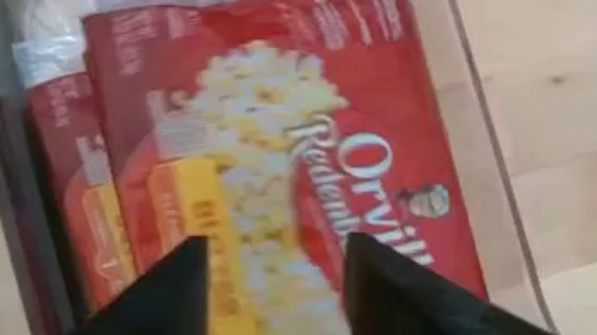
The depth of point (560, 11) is two hundred sixty-three millimetres.
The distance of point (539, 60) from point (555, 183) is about fifty-six millimetres.
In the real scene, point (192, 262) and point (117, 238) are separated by one hundred forty-five millimetres, point to point.
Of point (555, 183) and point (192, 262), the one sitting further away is point (555, 183).
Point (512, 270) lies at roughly two hundred fifty-nine millimetres from the camera.
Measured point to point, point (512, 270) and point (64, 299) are one hundred ninety-nine millimetres apart.
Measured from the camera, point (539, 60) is two hundred sixty-two millimetres away.
